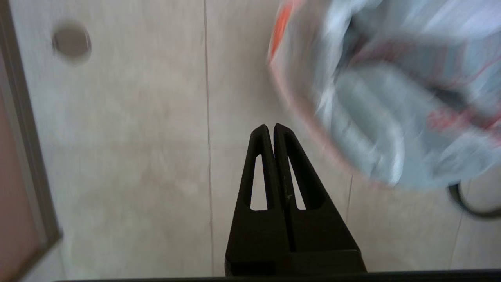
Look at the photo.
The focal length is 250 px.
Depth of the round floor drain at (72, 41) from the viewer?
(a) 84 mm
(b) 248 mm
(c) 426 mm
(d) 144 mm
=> c
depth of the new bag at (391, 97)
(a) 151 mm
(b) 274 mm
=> b
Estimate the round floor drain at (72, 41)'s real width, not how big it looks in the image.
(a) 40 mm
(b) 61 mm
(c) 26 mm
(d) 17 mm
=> b
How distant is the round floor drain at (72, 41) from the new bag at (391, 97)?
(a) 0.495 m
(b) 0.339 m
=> a
